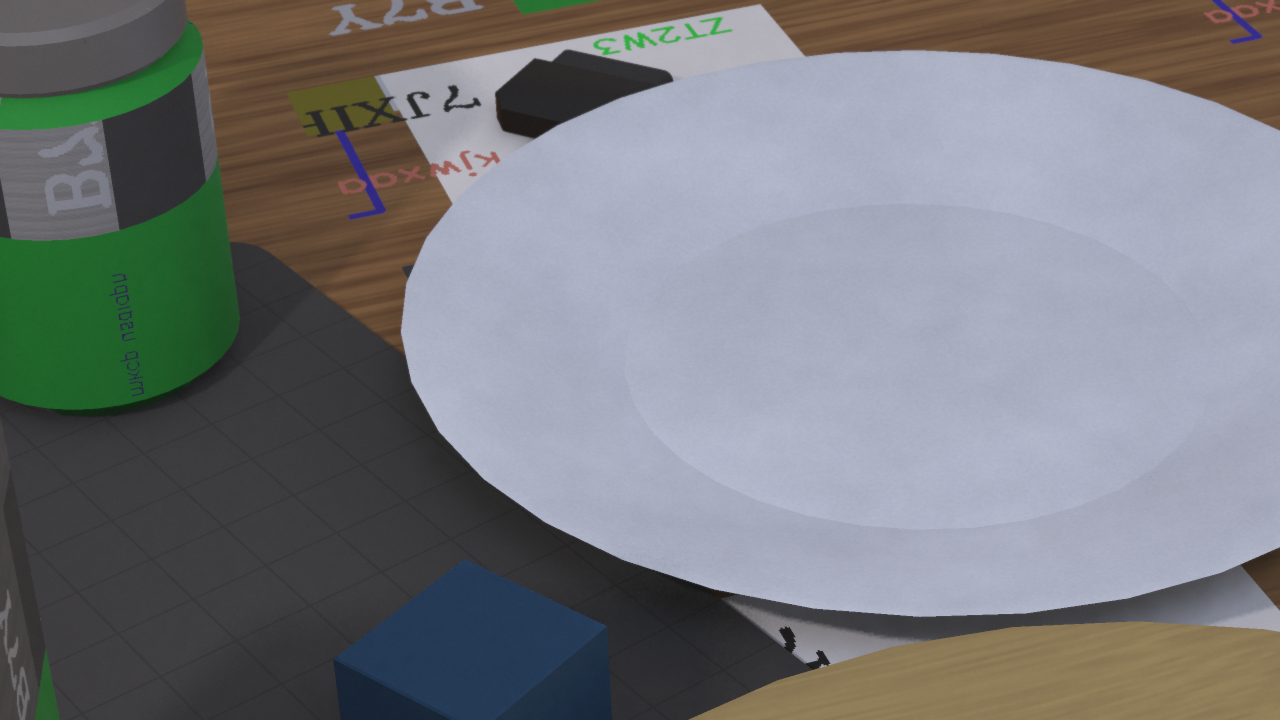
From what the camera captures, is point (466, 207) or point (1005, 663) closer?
point (1005, 663)

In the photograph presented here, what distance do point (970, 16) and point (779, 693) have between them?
0.316m

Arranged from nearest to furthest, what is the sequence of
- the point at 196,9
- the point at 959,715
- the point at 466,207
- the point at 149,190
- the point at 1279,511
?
the point at 959,715
the point at 1279,511
the point at 149,190
the point at 466,207
the point at 196,9

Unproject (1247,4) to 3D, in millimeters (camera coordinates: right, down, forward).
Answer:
(168, -99, 777)

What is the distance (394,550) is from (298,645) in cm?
3.4

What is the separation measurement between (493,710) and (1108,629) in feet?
0.386

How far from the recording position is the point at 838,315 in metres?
0.645

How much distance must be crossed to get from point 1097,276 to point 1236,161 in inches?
1.92

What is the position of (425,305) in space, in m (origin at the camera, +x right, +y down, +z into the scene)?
(-0.048, -0.012, 0.625)

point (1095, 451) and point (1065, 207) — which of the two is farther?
point (1065, 207)

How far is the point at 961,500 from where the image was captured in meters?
0.585

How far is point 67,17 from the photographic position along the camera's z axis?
0.574 m

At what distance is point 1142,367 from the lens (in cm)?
62.3

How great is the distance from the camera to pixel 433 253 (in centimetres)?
64.2

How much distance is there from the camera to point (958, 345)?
2.077ft

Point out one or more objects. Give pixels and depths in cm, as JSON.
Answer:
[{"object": "plate", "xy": [876, 332], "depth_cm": 63.9}]

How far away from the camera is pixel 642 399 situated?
61.9cm

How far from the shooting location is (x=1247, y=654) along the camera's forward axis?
0.515 metres
